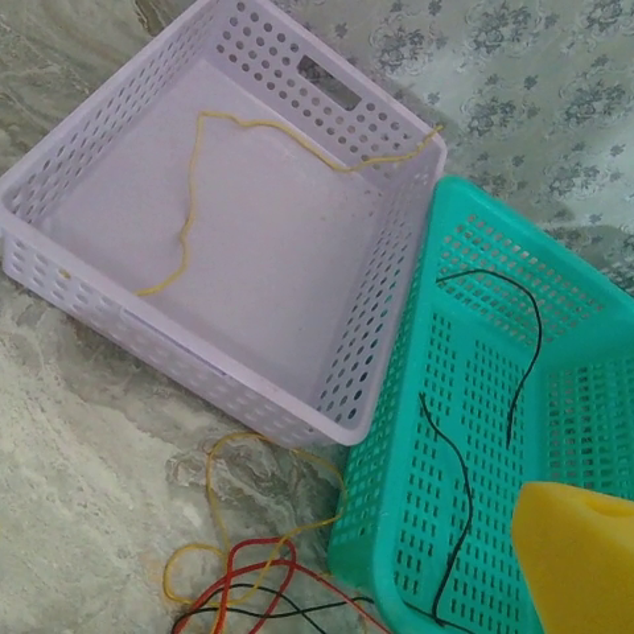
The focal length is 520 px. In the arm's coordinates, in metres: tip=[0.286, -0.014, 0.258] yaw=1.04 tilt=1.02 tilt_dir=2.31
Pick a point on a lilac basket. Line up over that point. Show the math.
Lilac basket: at (79, 284)
Spot straight below the gripper: (59, 572)
Error right in the picture ~ -0.021 m, ignoring height (the point only appears right of the landing spot because of the viewpoint)
Error up in the picture ~ 0.145 m
Picture right, in the arm's axes = (cos(yaw), sin(yaw)) = (cos(1.04), sin(1.04)) = (0.506, 0.862)
Picture up, in the arm's axes = (-sin(yaw), cos(yaw)) = (-0.862, 0.506)
Move = error right * picture right + error up * picture up = -0.021 * (0.506, 0.862) + 0.145 * (-0.862, 0.506) = (-0.136, 0.055) m
Target = tip + move = (0.286, -0.014) + (-0.136, 0.055) = (0.150, 0.041) m
Distance to move = sqrt((-0.136)**2 + 0.055**2) = 0.147 m
Already lined up (within 0.02 m)? 0.147 >= 0.02, so no
